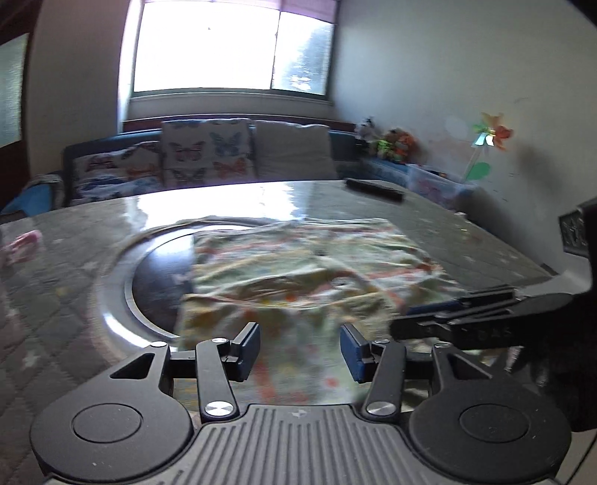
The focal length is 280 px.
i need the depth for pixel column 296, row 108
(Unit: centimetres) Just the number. 252.2
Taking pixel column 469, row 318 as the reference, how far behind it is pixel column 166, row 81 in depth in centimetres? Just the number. 180.8
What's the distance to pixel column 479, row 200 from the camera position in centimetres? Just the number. 150.0
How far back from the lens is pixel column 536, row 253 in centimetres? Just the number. 118.4
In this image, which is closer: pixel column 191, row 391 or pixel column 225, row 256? pixel column 191, row 391
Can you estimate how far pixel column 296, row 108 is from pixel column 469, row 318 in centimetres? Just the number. 286.6
